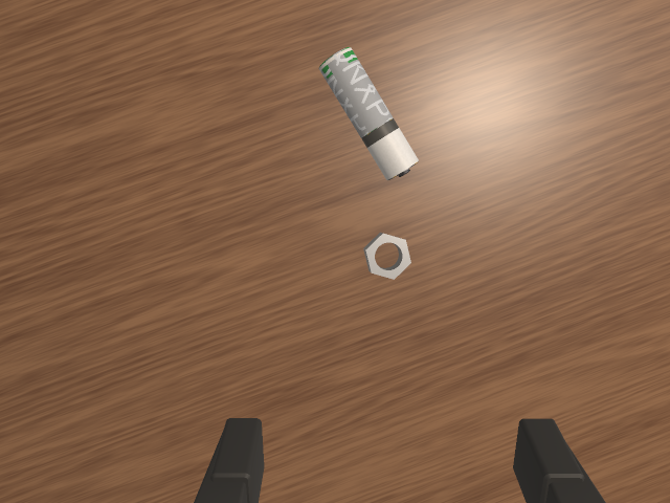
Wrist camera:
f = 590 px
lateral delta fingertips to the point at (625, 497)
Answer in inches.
4.4 right

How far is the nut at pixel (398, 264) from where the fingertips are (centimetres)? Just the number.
11.8

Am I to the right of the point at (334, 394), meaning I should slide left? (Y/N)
Y

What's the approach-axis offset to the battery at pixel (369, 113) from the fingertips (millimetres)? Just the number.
125

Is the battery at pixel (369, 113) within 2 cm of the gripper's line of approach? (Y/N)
N

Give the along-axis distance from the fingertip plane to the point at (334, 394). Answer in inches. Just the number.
4.1

